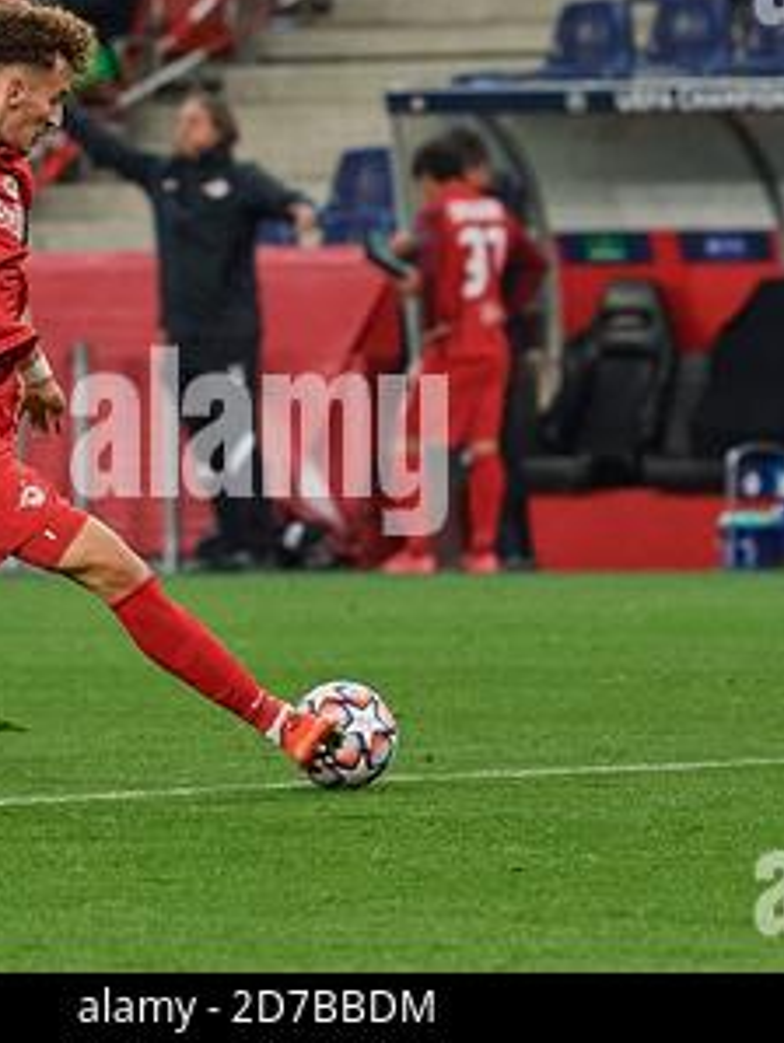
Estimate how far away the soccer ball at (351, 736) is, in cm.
1288.3
